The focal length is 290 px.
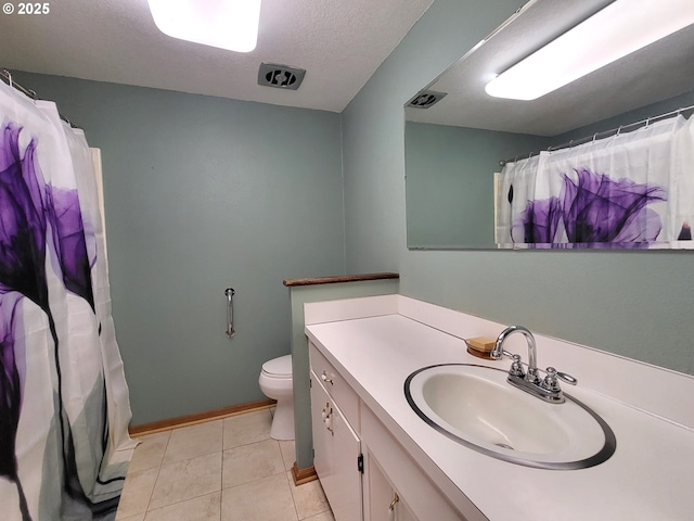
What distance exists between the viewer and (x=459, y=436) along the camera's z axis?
0.60 m

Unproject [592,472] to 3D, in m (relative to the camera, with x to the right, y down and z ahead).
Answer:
(0.43, 0.38, 0.50)

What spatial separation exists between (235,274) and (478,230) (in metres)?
1.67

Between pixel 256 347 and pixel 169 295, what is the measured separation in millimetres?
708

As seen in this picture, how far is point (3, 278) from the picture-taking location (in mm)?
1031

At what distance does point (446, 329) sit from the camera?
51.0 inches

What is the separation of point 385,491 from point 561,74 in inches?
50.8

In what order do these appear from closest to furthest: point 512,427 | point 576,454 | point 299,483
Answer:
point 576,454, point 512,427, point 299,483

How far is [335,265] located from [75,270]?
1.58 meters

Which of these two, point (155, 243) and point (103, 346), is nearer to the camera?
point (103, 346)

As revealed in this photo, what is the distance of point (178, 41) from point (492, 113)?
62.6 inches

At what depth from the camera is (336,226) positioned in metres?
2.37

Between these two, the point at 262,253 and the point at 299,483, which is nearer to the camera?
the point at 299,483

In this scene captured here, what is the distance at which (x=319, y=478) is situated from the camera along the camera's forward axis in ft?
4.62

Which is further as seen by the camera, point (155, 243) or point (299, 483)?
point (155, 243)

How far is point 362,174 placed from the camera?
6.60 ft

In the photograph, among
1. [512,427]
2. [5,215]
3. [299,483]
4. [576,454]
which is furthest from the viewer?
[299,483]

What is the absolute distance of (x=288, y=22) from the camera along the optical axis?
4.54ft

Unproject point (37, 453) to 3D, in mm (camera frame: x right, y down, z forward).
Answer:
(-1191, 740, 1098)

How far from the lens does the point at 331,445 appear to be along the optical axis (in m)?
1.15

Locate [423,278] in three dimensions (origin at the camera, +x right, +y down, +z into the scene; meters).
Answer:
(0.39, 0.09, 1.46)

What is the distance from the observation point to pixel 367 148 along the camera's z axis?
1.92 metres

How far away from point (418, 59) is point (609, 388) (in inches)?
59.7
